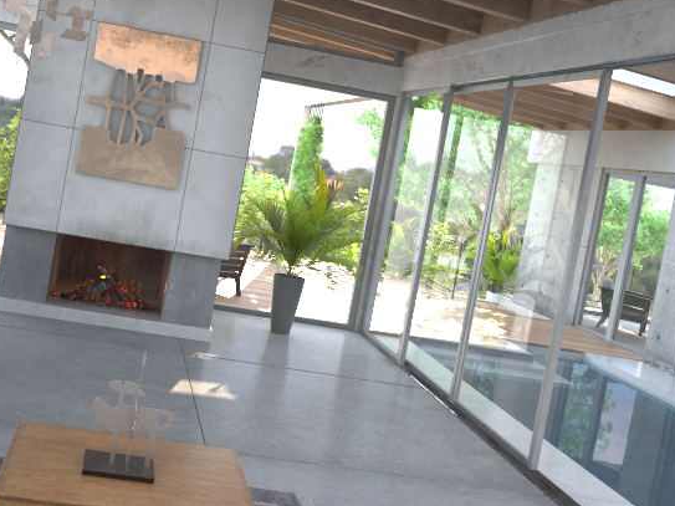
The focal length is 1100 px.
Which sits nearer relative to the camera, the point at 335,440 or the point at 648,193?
the point at 335,440

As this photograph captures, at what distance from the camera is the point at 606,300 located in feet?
53.7

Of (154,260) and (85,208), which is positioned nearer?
(85,208)

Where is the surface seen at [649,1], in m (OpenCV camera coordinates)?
(1.83, -1.48, 6.51)

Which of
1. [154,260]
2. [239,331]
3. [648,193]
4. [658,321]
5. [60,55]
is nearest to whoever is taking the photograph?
[60,55]

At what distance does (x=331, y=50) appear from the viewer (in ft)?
39.7

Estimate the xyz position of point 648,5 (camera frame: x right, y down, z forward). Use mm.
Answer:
(1823, -1456, 6521)

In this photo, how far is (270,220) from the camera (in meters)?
11.5

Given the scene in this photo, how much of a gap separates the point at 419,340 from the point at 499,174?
2.14 metres

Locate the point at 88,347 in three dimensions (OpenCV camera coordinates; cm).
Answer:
(-201, 76, 884)

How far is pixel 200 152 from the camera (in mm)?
9889

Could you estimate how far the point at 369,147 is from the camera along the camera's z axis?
12368 mm

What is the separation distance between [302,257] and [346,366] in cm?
175

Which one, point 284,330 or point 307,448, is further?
point 284,330

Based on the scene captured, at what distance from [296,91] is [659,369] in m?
5.78

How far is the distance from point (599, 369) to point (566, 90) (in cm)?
630

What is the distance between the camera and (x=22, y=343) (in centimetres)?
850

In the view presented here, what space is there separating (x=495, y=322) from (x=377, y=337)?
3.24 m

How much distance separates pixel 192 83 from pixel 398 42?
2826 millimetres

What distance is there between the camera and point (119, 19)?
9623mm

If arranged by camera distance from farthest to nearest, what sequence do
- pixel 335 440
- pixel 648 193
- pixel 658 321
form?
1. pixel 648 193
2. pixel 658 321
3. pixel 335 440

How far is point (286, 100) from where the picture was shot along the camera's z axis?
39.8 feet

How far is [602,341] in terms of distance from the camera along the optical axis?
51.8 ft
